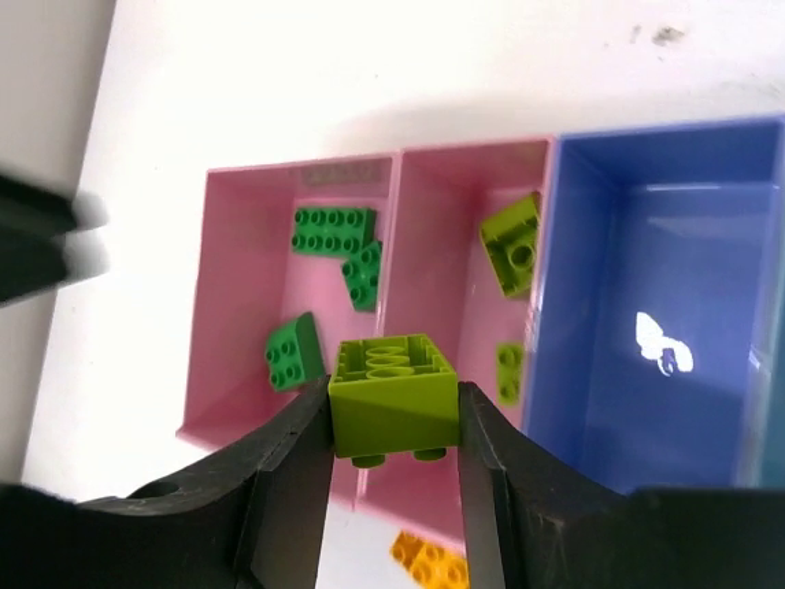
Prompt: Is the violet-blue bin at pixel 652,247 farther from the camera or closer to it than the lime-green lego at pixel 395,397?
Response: Farther

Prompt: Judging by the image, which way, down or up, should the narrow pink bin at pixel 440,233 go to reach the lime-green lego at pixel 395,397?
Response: Down

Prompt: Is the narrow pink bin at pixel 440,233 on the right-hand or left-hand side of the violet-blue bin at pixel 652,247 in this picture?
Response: Left

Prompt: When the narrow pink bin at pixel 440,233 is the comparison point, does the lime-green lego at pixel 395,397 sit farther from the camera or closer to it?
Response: Closer

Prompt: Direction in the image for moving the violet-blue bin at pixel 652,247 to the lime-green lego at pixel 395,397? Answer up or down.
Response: Down

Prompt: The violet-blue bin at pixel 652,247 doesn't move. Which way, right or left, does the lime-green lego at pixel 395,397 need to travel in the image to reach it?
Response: Right

